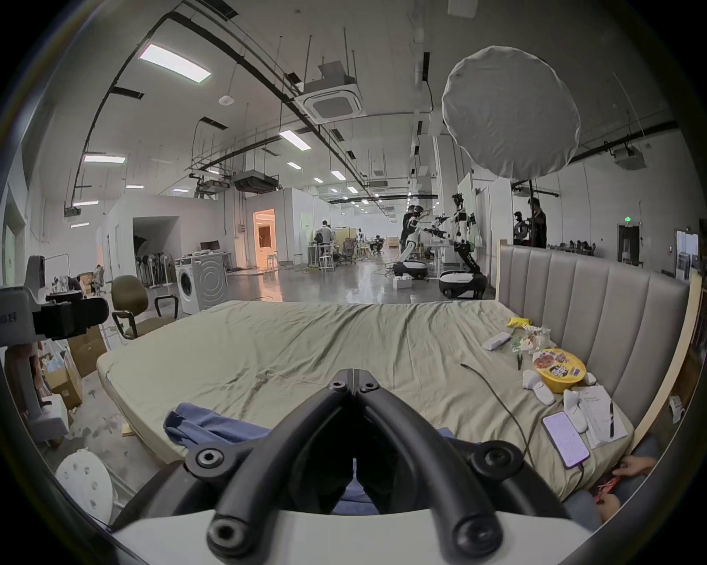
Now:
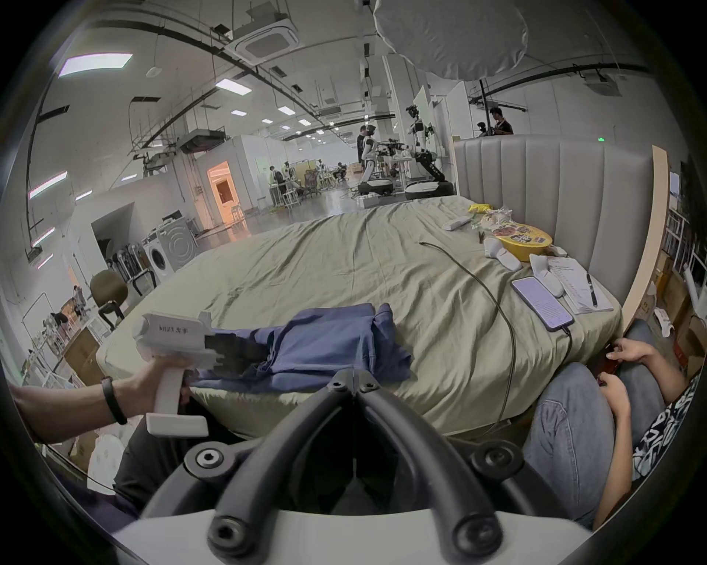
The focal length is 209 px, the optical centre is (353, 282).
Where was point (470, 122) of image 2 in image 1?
[510, 213]
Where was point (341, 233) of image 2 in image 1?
[381, 332]
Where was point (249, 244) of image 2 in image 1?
[282, 312]
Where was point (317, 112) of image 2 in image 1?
[365, 181]
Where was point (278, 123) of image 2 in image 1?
[328, 184]
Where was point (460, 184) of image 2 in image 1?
[500, 288]
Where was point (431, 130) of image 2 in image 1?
[473, 220]
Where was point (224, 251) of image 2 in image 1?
[254, 309]
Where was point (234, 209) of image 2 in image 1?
[269, 257]
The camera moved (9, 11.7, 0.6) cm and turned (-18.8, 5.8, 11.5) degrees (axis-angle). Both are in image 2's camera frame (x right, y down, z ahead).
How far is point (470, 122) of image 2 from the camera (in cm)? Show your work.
In image 1: (510, 213)
Lens distortion: too large to triangulate
Estimated depth ~ 182.9 cm
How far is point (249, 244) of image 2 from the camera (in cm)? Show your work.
In image 1: (282, 312)
Lens distortion: too large to triangulate
Estimated depth ~ 110.1 cm
